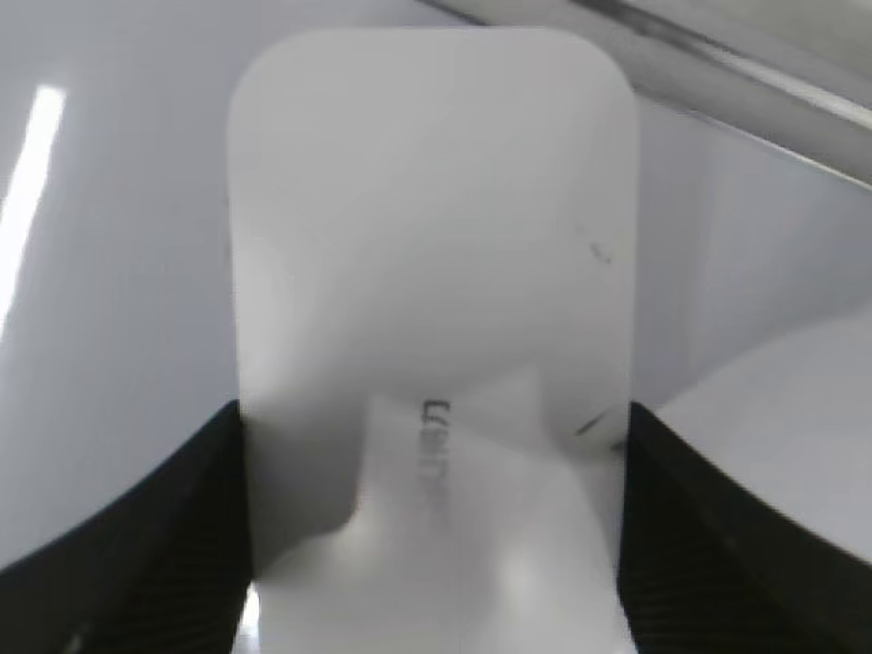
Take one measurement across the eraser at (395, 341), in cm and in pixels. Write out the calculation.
Actual span: about 5.9 cm
Edge pixels: (237, 341), (632, 341)
Apparent span = 632 - 237 = 395 px
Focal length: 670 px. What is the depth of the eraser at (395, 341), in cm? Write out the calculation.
Depth = focal length * actual span / apparent span = 670 * 5.9 / 395 = 10.0 cm
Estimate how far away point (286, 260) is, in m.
0.099
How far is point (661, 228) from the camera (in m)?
0.127
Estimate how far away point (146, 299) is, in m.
0.134
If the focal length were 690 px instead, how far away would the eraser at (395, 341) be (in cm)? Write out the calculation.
Depth = focal length * actual span / apparent span = 690 * 5.9 / 395 = 10.3 cm
